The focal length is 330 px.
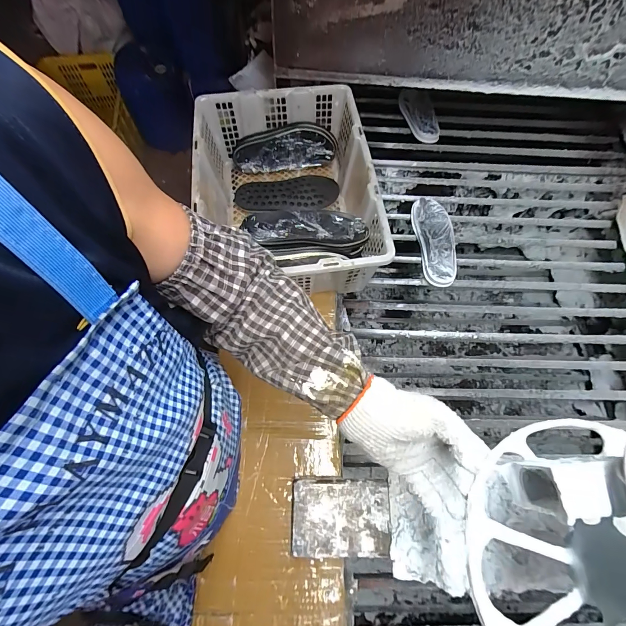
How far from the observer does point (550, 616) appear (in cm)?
32.0

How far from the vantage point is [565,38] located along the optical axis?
693 millimetres

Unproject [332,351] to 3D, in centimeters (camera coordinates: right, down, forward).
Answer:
(2.1, 4.1, 34.8)

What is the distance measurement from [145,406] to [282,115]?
76.6cm

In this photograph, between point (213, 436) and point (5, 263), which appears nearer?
point (5, 263)

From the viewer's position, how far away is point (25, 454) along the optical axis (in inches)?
6.87

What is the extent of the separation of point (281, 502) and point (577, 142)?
133.6cm

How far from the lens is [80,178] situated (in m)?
0.194

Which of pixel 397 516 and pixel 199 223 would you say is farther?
pixel 397 516

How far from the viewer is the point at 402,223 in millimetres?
1126

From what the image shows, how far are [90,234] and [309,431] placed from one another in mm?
501

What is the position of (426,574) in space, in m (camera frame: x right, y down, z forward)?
(0.168, 0.386, 0.491)

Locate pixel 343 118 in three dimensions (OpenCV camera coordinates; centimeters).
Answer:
(7.2, -45.7, 78.2)

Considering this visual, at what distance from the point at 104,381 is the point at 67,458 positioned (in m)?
0.046

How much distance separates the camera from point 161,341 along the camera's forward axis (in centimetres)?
26.9

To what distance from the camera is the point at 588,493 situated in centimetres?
28.9

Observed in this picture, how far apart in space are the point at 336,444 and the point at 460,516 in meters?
0.272

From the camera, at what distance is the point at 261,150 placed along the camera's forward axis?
2.643 feet

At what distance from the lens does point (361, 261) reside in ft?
1.862

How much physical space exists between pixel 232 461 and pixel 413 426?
0.739 ft

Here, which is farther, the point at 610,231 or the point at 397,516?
the point at 610,231

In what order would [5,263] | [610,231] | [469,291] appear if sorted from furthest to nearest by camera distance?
[469,291] → [610,231] → [5,263]

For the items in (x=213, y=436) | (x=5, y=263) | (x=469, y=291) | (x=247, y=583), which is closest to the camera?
(x=5, y=263)
